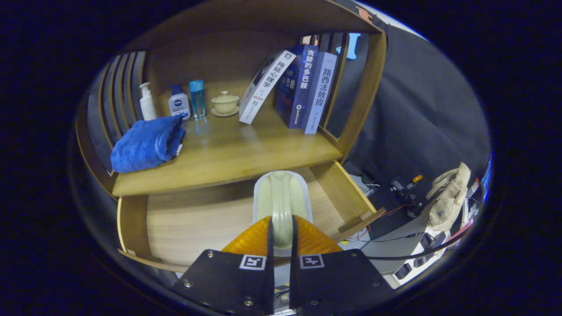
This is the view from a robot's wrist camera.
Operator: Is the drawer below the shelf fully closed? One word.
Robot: No
Operator: Given 0.8 metres, is the lidded cup near <225, 103> nearer the camera than that? Reply YES or NO.
Robot: YES
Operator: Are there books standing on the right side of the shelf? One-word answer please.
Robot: Yes
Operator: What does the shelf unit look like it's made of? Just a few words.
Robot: Light brown wood
